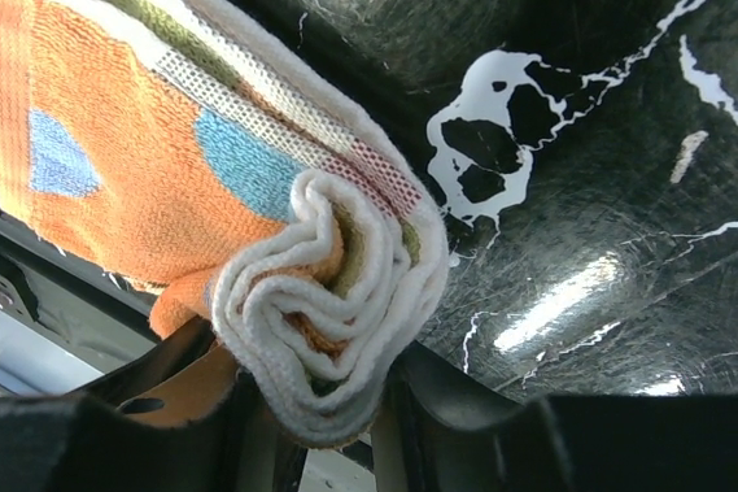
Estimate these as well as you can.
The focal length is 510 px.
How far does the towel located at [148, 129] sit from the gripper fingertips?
6.8 centimeters
